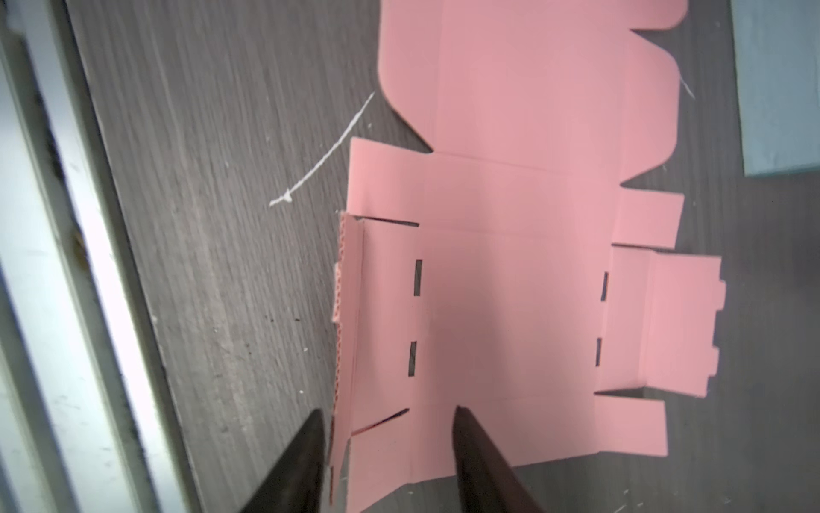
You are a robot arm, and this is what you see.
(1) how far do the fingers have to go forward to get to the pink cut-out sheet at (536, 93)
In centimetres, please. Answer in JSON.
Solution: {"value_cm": 15}
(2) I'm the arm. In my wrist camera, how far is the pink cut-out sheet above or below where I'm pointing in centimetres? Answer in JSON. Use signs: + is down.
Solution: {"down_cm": -9}
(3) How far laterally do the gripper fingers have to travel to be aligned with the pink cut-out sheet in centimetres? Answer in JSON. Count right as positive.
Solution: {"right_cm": 10}
